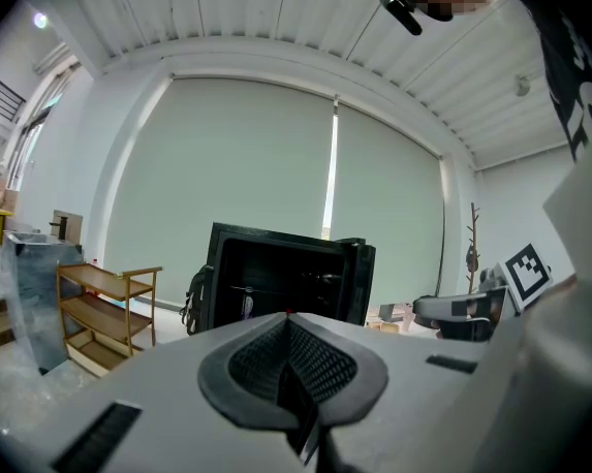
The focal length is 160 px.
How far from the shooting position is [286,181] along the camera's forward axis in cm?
119.9

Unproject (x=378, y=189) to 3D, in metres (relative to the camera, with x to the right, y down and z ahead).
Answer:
(0.820, -0.467, 1.427)

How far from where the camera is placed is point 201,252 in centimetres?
100.3

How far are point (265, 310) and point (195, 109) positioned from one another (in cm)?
169.9

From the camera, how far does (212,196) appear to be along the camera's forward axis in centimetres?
104.3

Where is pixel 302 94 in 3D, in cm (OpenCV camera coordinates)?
(8.1, -147.4, 129.6)

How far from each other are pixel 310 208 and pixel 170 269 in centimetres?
116.5

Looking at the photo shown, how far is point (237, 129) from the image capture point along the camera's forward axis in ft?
3.653

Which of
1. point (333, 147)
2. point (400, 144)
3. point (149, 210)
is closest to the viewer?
point (149, 210)

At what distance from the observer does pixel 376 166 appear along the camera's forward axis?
1.439 meters

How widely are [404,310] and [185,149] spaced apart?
250.2 centimetres

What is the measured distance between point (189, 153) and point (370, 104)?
6.282ft

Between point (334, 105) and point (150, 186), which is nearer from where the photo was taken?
point (150, 186)

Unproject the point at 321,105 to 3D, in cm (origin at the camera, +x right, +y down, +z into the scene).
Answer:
(28.1, -135.5, 134.2)

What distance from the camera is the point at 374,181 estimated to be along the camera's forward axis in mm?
1419

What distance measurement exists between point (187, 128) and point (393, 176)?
204.0 centimetres

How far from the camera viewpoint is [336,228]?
1287 millimetres

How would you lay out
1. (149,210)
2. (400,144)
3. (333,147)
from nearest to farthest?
(149,210), (333,147), (400,144)

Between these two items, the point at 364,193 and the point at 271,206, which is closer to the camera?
the point at 271,206

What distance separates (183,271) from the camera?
957 mm

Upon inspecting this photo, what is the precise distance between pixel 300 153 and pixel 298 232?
0.684m

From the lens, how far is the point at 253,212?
1119mm

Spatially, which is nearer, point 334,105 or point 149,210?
point 149,210
